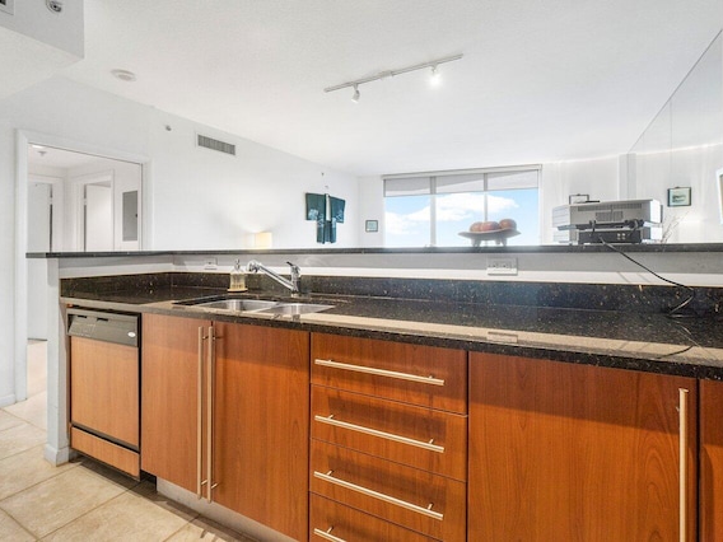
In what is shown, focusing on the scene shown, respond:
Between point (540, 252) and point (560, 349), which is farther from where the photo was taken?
point (540, 252)

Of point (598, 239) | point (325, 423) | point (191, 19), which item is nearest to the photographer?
point (325, 423)

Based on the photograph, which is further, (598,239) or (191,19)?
(191,19)

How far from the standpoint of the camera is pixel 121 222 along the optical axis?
418cm

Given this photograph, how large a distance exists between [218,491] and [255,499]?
0.62ft

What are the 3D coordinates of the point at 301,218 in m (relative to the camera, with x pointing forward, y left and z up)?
(6.00, 0.97, 0.85)

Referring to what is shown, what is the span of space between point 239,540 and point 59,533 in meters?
0.72

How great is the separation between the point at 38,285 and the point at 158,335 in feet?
14.7

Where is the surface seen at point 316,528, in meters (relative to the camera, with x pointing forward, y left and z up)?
(1.22, 0.15, -0.84)

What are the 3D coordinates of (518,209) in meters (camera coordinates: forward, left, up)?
(6.45, -2.71, 1.06)

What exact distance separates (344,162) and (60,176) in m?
4.08

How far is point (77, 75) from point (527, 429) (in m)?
3.98

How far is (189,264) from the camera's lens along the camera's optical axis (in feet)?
8.05

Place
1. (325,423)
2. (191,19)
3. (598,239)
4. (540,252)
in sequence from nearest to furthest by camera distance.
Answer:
(325,423)
(540,252)
(598,239)
(191,19)

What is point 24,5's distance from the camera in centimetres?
195

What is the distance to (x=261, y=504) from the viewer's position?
1333mm

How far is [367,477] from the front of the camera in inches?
44.4

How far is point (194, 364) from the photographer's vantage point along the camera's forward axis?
1.46 metres

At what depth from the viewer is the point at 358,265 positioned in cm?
183

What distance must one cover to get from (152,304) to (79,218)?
15.4ft

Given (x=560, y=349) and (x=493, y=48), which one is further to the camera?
(x=493, y=48)

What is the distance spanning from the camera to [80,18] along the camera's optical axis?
86.5 inches

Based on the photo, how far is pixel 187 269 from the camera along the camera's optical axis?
8.05ft
